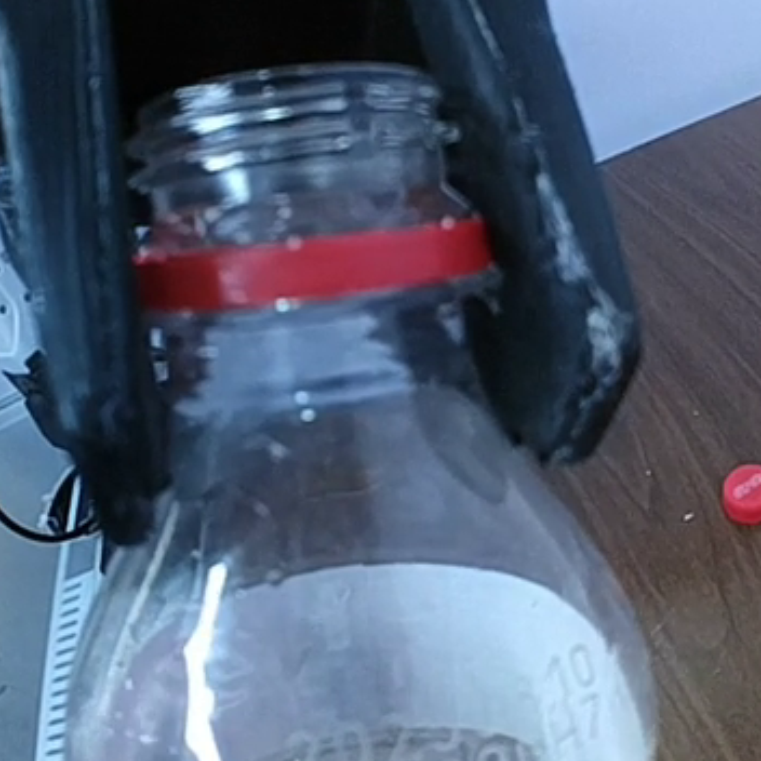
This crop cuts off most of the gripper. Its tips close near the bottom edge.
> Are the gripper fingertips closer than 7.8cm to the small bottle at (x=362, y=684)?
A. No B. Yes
B
